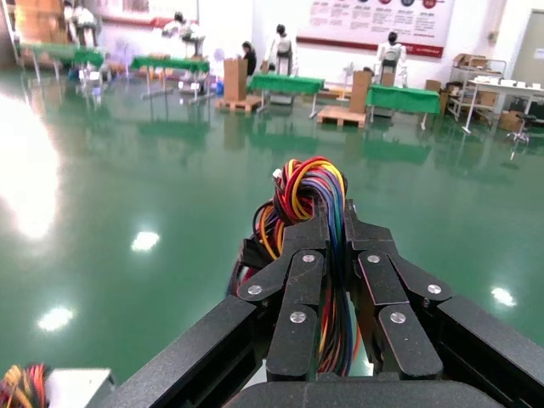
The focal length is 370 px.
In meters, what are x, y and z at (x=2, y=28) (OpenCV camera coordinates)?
(-4.942, -3.235, 7.354)

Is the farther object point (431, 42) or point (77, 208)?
point (431, 42)

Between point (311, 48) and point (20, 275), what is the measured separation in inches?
289.95

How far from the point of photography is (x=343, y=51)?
796.8cm

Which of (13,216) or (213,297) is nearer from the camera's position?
(213,297)

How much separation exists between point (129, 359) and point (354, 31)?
308.37 inches

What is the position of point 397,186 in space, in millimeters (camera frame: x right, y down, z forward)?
(1375, -190, 3948)

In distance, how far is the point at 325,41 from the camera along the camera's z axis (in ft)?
26.055

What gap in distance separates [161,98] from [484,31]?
6530mm

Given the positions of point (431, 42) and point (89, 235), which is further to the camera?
point (431, 42)

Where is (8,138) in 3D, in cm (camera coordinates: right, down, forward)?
(-268.5, -67.3, 406.2)

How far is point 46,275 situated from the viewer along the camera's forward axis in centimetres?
218.3

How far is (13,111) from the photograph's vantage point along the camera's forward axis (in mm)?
4942

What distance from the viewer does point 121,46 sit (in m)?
8.576

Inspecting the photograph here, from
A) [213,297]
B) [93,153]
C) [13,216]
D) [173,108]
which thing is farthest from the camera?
[173,108]

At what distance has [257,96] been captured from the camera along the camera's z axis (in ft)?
23.202

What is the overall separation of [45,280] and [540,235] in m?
3.895

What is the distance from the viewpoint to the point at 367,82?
6.277 metres

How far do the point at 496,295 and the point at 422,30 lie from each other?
6859 millimetres

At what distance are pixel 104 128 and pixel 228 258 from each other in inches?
121.96

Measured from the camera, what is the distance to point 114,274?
2229 mm

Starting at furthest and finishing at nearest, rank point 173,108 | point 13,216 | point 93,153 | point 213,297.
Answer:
point 173,108 → point 93,153 → point 13,216 → point 213,297

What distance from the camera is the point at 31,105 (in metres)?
5.252
